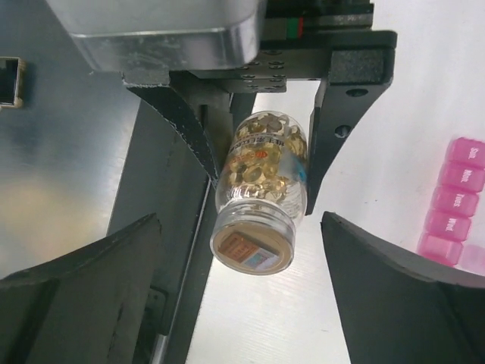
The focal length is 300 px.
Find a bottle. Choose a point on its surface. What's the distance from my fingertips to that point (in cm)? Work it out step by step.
Where the fingertips would meet: at (240, 220), depth ~ 14.9 cm
Bottle: at (261, 186), depth ~ 14.9 cm
Ahead = object depth - fingertip depth = 14.9 - 14.9 = 0.0 cm
Right of the fingertips ~ 1.1 cm
Down from the fingertips ~ -1.7 cm
Straight-line distance = sqrt(ahead**2 + right**2 + down**2) = sqrt(0.0**2 + 1.1**2 + (-1.7)**2) = 2.0 cm
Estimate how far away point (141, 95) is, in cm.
11.9
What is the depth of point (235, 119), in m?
0.41
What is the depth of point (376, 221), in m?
0.36
